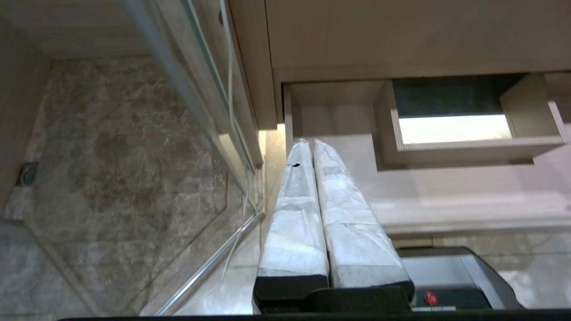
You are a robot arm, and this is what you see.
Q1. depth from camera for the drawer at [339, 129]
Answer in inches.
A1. 33.0 in.

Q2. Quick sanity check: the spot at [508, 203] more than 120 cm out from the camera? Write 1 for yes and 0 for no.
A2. 0

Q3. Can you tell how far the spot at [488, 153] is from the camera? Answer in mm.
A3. 731 mm.

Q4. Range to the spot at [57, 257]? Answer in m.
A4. 0.965 m.

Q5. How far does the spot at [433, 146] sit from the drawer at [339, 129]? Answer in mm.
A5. 256 mm.

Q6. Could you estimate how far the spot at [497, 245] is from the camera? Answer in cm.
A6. 95.9 cm.

